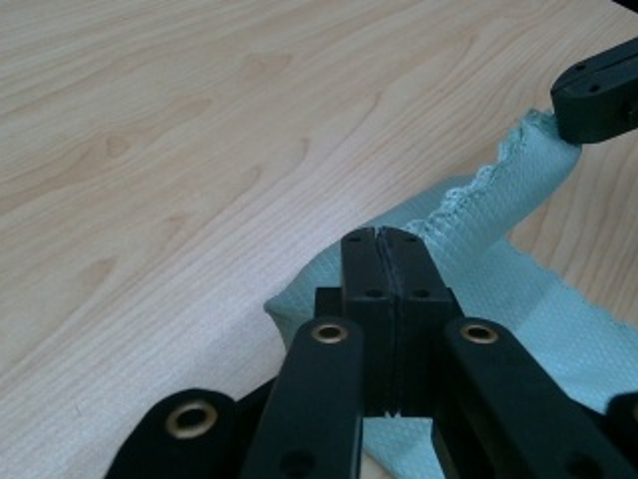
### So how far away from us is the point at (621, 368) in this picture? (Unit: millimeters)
That's 181 millimeters.

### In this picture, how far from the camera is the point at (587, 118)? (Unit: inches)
Estimated at 5.4 inches.

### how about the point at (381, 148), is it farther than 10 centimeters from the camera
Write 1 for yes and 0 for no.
1

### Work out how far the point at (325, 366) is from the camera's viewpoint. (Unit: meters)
That's 0.064 meters.

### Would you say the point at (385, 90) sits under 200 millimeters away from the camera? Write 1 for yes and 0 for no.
0

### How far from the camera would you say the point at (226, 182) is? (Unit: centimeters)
The point at (226, 182) sits about 21.9 centimeters away.

